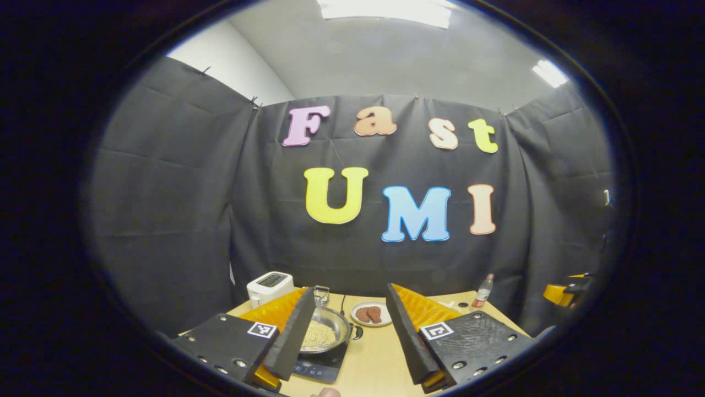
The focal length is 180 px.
How far does pixel x=217, y=253 lie from the point of view of this shot? Answer: 79.7 cm or so.
how far away is pixel x=383, y=207 from pixel x=452, y=246 Answer: My estimate is 48.8 cm.
Not the pixel distance, the real one: how far is pixel x=416, y=273 from pixel x=336, y=112? Answer: My estimate is 121.1 cm.
What is the distance between the camera and pixel x=416, y=273? Answer: 86.8 cm or so.
What's the z-distance of pixel x=336, y=112 from the camera? Answer: Looks like 99.6 cm.
How far is pixel x=347, y=242 from where the picture was taken? Answer: Close to 92.1 cm.
